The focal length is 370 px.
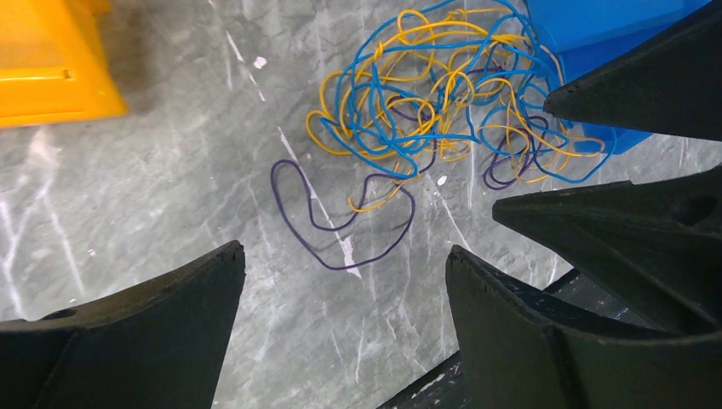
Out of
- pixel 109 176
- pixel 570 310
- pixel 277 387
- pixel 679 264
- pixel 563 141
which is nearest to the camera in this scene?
pixel 570 310

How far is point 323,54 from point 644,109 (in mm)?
166

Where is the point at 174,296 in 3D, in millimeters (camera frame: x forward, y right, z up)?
(91, -46, -22)

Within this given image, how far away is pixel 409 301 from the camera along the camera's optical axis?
27.4 cm

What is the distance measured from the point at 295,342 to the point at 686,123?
24.2 cm

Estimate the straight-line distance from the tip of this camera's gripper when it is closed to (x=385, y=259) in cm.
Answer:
11.6

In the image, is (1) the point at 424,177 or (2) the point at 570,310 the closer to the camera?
(2) the point at 570,310

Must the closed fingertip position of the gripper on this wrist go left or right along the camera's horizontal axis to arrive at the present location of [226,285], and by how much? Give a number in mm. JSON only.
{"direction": "left", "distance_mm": 40}

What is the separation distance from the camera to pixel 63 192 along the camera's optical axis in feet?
0.64

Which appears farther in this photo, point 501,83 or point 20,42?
point 501,83

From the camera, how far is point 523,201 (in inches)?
5.59

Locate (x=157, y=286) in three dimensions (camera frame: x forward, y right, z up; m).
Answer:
(0.095, -0.052, -0.021)

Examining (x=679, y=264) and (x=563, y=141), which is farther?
(x=563, y=141)

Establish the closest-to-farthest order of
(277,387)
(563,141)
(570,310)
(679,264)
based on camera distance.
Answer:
(570,310)
(679,264)
(277,387)
(563,141)

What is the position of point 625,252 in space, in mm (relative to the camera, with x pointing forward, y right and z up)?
(121, 88, -15)

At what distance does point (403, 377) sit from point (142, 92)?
262 millimetres

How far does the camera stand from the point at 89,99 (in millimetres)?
158

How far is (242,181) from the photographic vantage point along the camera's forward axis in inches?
8.71

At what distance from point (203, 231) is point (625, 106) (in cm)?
22.4

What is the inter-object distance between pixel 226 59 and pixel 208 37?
14 millimetres

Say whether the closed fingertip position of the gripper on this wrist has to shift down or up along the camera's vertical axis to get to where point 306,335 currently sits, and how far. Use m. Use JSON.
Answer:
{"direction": "down", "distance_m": 0.071}

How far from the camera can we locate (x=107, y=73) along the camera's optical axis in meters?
0.15

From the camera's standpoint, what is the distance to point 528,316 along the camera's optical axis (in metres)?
0.08

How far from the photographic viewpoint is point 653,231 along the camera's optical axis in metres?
0.11

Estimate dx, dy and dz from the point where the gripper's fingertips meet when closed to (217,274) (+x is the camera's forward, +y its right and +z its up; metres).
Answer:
(-0.032, -0.040, -0.004)

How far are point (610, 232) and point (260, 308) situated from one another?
19.8cm

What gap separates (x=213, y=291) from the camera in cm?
11.5
